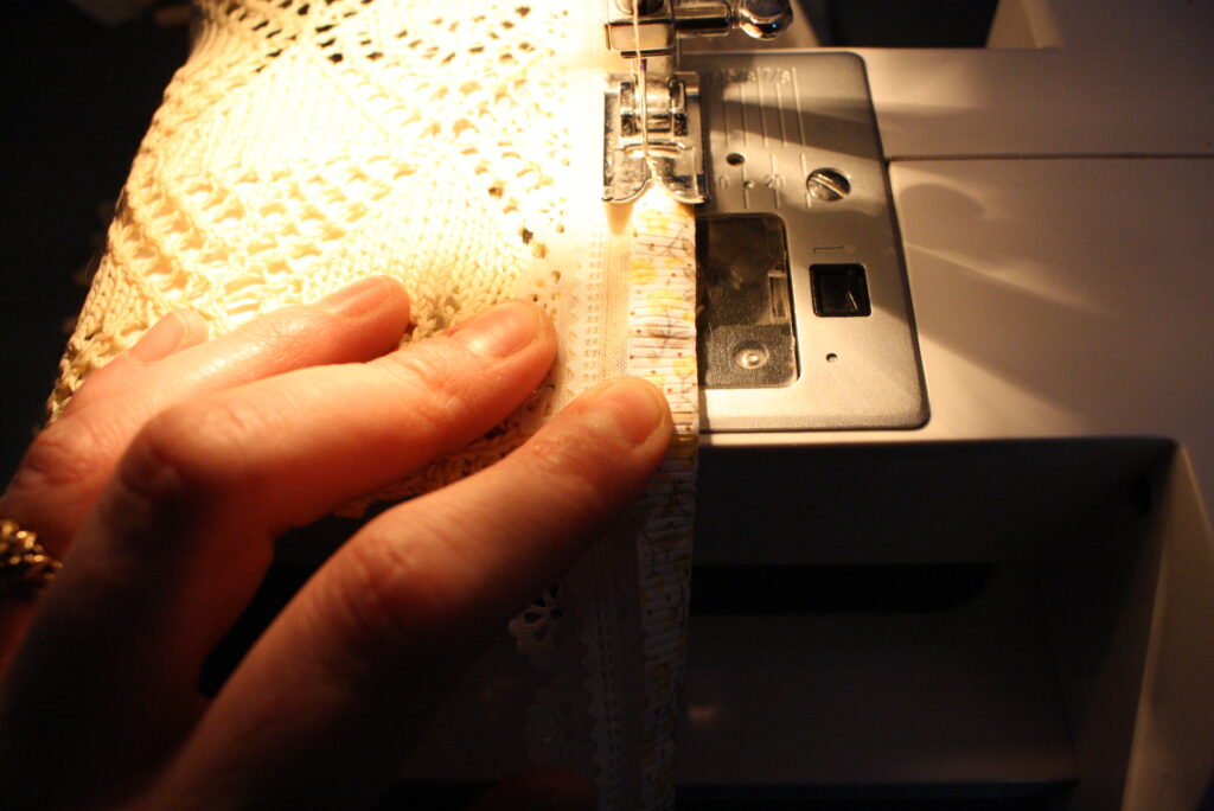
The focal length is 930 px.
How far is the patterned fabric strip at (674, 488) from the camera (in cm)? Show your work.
Opposite edges: (655, 187), (671, 810)
True size ≈ 11.1 cm
Size in pixels = √((671 - 655)² + (810 - 187)²) = 623 px
Distance = focal length · true size / size in pixels = 930 · 11.1 / 623 = 16.6 cm
